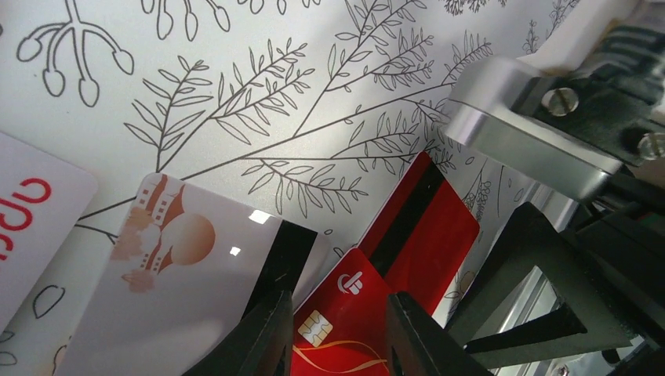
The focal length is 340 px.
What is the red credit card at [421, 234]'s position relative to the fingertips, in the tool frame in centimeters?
3.0 centimeters right, 0.2 centimeters up, 3.6 centimeters forward.

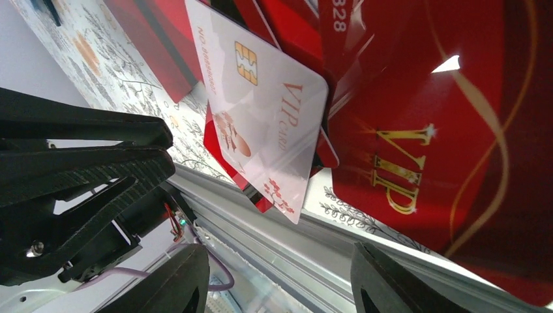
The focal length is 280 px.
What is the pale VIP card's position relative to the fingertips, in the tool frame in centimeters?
0.5 centimeters left, 5.4 centimeters up, 1.0 centimeters forward.

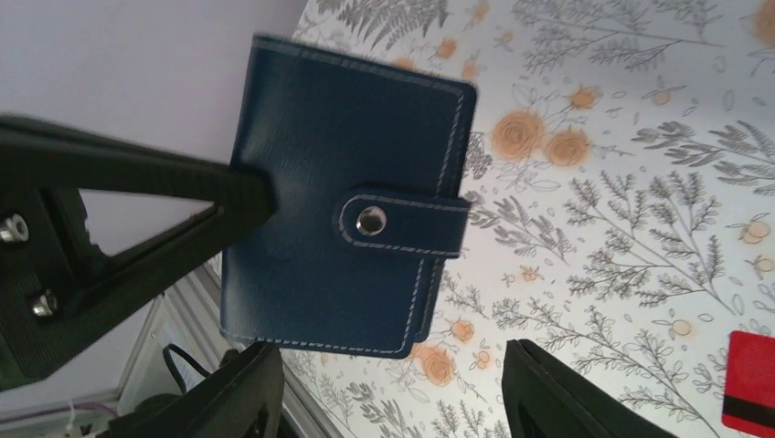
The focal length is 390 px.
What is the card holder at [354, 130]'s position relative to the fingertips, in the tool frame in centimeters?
1.5 centimeters left, 4.4 centimeters up, 5.8 centimeters forward.

